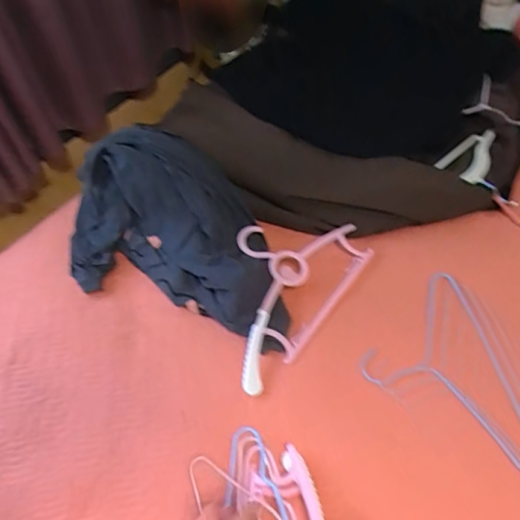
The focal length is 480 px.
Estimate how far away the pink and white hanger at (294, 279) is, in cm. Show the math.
Edges: (255, 226), (255, 396)
True size ≈ 24.7 cm
Size in pixels = 396 − 226 = 170 px
Depth = focal length × true size ÷ size in pixels = 480 × 24.7 ÷ 170 = 69.7 cm
